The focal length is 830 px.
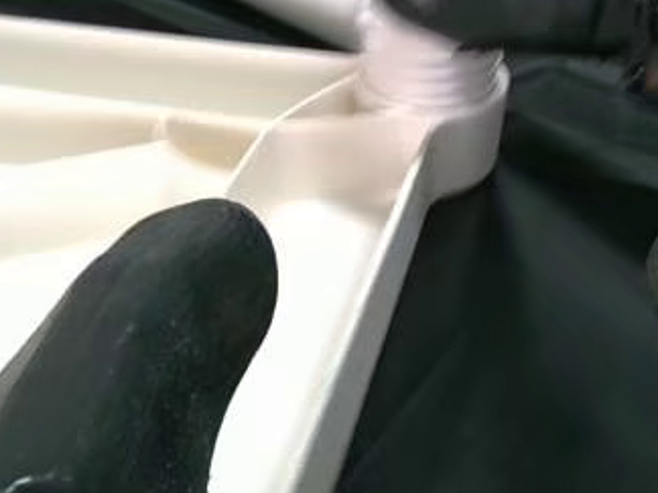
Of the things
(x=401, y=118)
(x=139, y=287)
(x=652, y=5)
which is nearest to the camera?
(x=139, y=287)

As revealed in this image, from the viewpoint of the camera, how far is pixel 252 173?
24.7cm

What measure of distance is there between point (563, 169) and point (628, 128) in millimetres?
36

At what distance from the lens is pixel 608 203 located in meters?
0.27

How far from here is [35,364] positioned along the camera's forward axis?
0.07 metres

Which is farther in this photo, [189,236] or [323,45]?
[323,45]

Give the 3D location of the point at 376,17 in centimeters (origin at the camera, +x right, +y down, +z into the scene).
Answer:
(1.5, -7.2, 25.5)

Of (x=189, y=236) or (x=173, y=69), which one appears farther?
(x=173, y=69)

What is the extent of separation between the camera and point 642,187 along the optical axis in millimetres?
278

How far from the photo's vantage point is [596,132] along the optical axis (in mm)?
301

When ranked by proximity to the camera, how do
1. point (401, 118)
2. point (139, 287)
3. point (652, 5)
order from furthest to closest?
1. point (401, 118)
2. point (652, 5)
3. point (139, 287)

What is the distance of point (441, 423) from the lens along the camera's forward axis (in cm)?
21.4

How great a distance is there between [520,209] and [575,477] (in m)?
0.10

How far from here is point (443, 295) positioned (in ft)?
0.81

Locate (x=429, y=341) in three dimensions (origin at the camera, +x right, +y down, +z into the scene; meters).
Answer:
(0.029, 0.027, 0.234)

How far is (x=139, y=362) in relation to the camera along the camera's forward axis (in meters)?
0.07

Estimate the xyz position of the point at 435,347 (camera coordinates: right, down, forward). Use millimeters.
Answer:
(30, 28, 233)

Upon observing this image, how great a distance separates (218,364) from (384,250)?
134 mm

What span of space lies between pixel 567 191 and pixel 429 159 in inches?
2.20

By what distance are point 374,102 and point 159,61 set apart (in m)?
0.08

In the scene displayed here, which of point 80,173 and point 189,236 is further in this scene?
point 80,173

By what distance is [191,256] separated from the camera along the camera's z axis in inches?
3.28

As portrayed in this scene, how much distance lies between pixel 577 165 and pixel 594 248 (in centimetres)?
4.3
